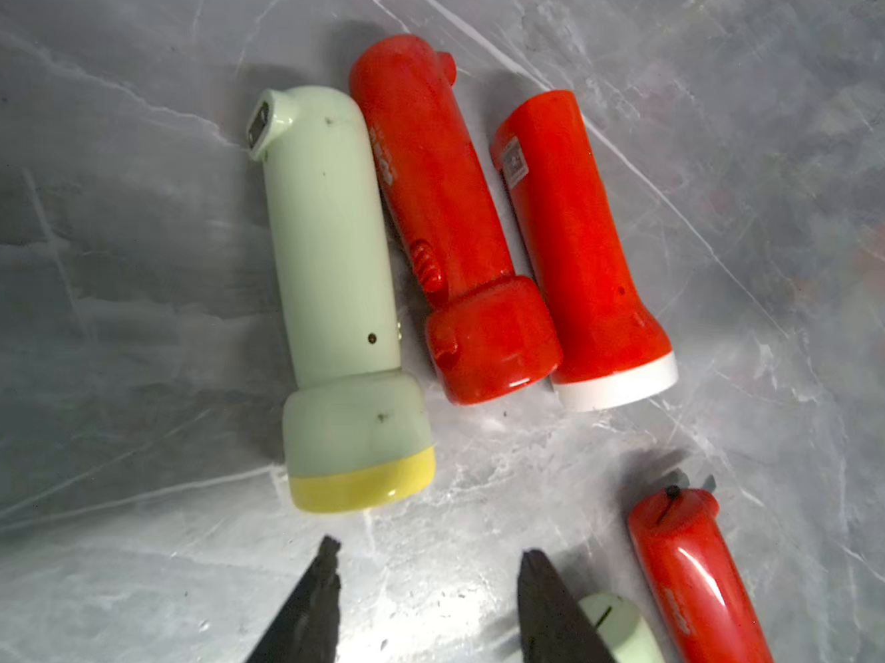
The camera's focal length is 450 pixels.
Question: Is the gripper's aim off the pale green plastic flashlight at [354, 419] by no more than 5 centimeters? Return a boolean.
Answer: True

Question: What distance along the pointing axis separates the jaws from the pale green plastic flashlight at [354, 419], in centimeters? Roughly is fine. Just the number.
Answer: 4

